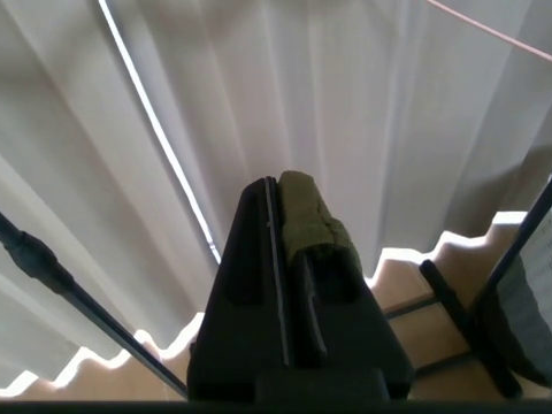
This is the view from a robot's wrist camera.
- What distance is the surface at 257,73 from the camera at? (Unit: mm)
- About 571 millimetres.
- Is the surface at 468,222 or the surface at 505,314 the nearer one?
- The surface at 505,314.
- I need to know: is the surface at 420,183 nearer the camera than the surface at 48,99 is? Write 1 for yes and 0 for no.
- 0
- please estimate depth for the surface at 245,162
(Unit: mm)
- About 709 millimetres.
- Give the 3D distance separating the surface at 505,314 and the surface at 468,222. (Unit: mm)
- About 285 millimetres.
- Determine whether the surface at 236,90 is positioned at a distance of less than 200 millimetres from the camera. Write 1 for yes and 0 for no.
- 0
